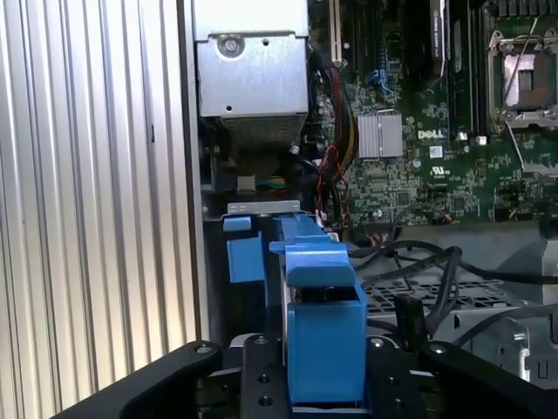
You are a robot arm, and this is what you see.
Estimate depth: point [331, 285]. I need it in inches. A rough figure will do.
4
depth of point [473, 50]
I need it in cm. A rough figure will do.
33
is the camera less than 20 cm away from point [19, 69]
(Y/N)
N
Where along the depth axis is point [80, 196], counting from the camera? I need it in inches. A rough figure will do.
14
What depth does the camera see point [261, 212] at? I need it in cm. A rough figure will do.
21
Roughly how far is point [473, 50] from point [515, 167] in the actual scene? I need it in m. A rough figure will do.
0.13
